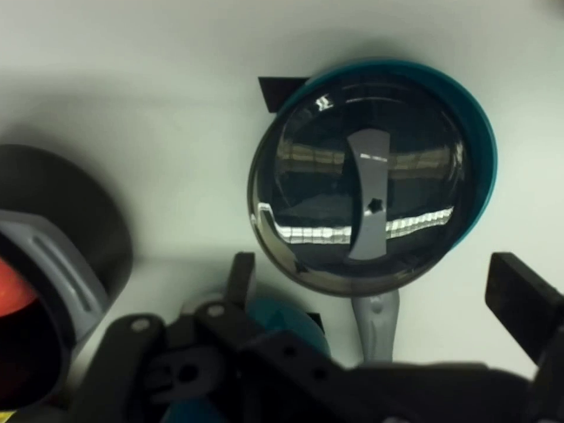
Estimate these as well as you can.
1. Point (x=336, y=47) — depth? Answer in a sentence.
Point (x=336, y=47) sits 20.2 cm from the camera.
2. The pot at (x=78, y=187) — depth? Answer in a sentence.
The pot at (x=78, y=187) sits 21.7 cm from the camera.
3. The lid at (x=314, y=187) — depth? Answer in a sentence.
The lid at (x=314, y=187) sits 21.1 cm from the camera.
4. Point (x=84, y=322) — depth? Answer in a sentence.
Point (x=84, y=322) sits 18.1 cm from the camera.
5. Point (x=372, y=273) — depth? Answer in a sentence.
Point (x=372, y=273) sits 22.9 cm from the camera.
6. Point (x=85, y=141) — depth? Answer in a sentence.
Point (x=85, y=141) sits 23.2 cm from the camera.
